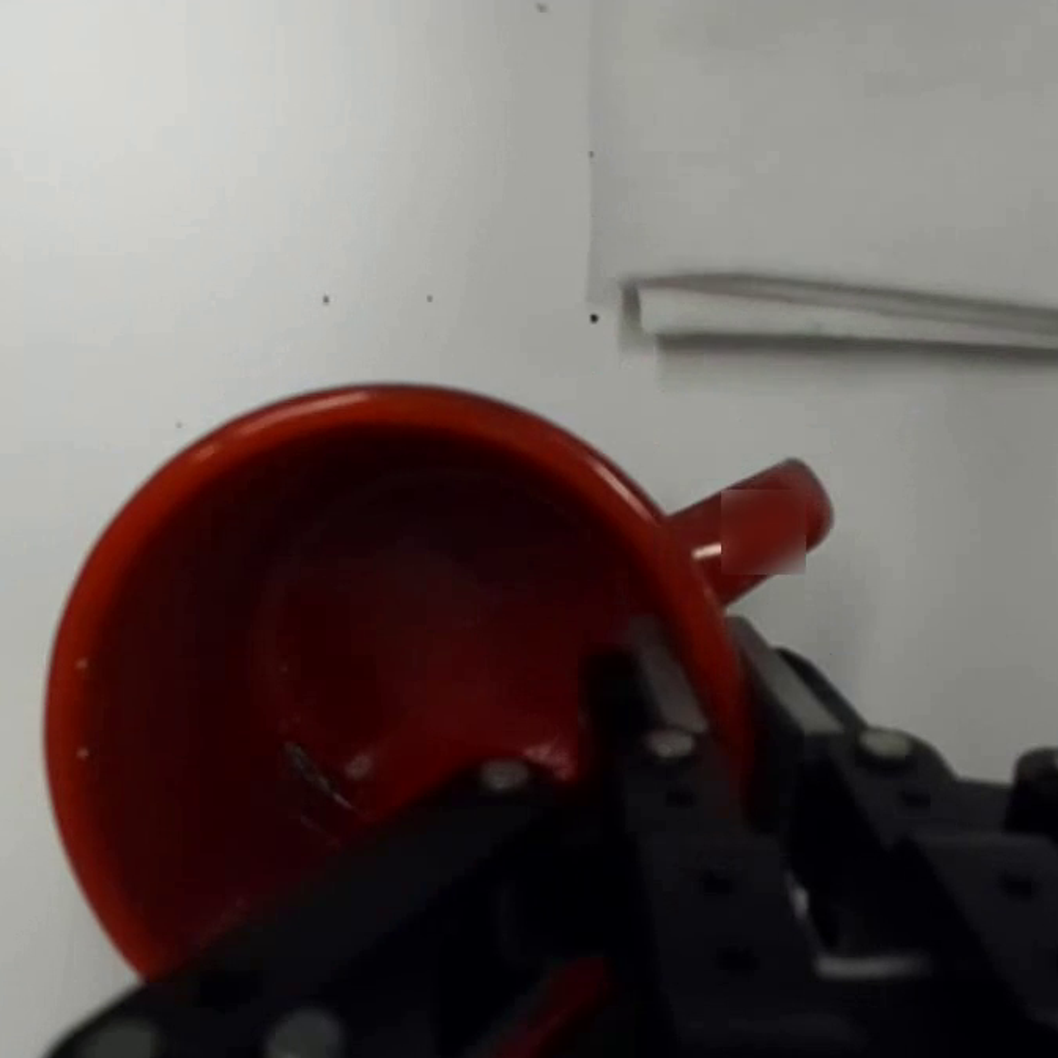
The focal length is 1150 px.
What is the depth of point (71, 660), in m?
0.160
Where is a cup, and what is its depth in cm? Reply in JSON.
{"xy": [369, 569], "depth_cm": 20.8}
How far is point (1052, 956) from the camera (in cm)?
9.0
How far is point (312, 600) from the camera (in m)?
0.209
